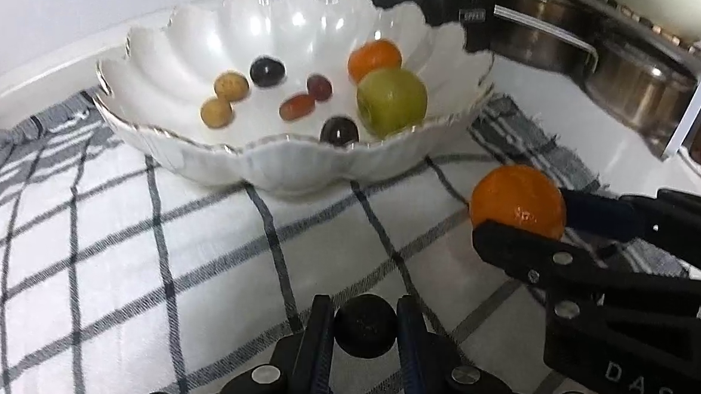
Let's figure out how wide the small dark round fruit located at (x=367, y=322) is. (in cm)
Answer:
2.2 centimetres.
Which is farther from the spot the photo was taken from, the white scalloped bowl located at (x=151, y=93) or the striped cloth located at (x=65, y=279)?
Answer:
The white scalloped bowl.
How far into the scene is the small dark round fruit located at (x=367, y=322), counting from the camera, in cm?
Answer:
11.7 centimetres.
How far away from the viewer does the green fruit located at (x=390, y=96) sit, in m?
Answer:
0.225 metres.
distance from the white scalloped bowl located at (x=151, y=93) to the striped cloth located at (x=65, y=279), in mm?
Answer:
155 millimetres.
